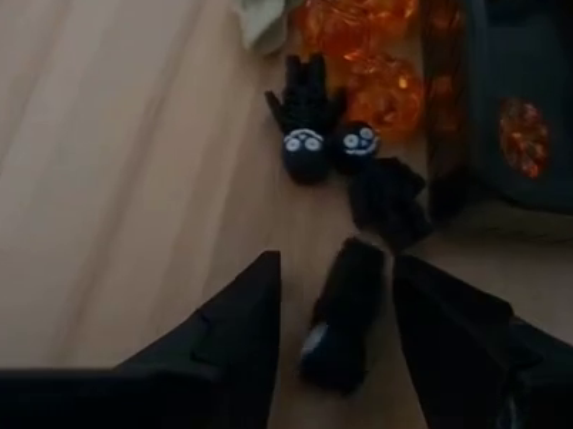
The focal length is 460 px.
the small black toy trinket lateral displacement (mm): left 2
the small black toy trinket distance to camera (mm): 101
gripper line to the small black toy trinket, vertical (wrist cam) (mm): down 3
